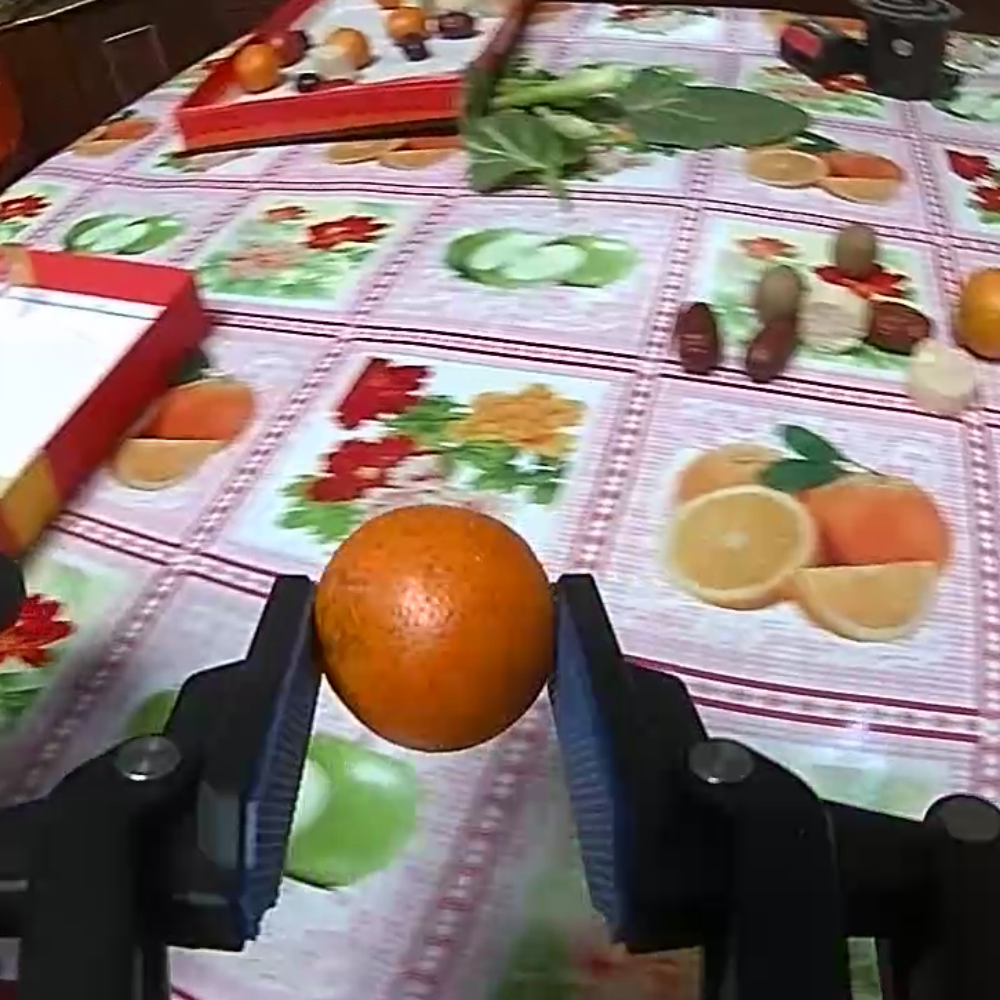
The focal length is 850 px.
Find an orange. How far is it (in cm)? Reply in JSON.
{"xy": [433, 608], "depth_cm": 10.2}
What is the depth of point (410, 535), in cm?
10.9
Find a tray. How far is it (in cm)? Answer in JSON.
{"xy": [395, 91], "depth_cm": 46.8}
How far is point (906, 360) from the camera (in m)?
0.28
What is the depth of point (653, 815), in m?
0.07
